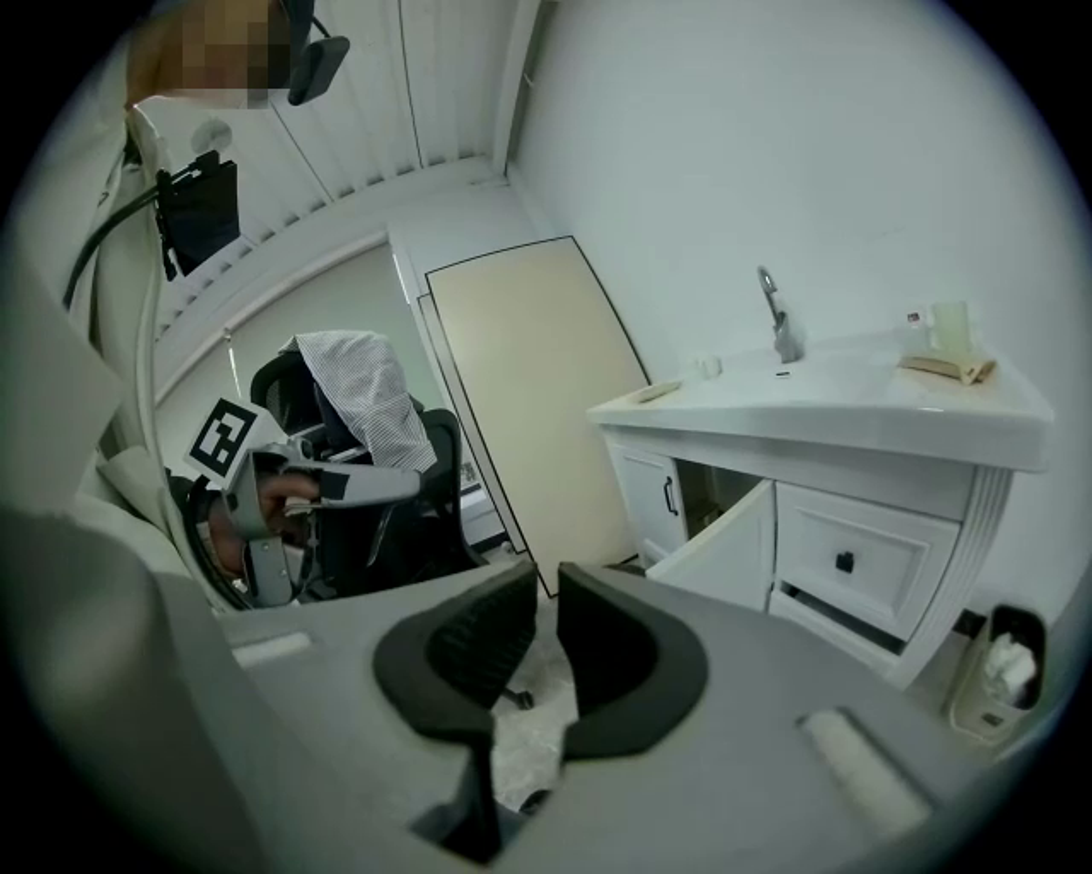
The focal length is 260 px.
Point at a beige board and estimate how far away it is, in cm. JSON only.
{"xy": [536, 338], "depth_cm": 123.0}
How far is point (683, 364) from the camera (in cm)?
101.4
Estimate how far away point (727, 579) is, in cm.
34.3
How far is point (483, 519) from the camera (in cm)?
177.6
